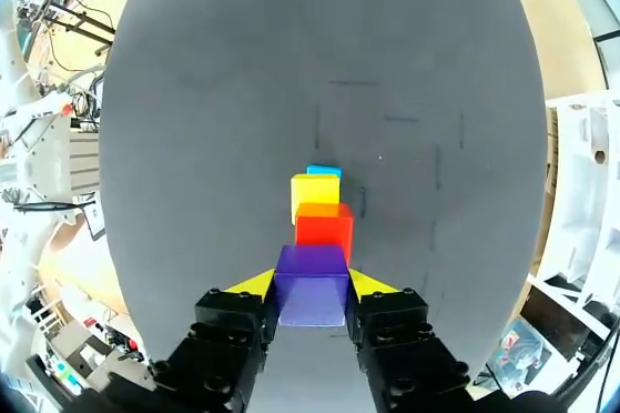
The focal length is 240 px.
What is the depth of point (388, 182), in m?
0.232
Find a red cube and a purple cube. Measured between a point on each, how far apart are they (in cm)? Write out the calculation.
Red cube: pixel (324, 223), depth ≈ 11.6 cm
Purple cube: pixel (311, 279), depth ≈ 8.9 cm
Gap in the image plane ≈ 2.0 cm
Depth gap = 11.6 - 8.9 = 2.7 cm
Total distance = sqrt(gap in the image plane^2 + depth gap^2) = sqrt(2.0^2 + 2.7^2) = 3.4 cm
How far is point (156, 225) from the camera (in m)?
0.245
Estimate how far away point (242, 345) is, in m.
0.058
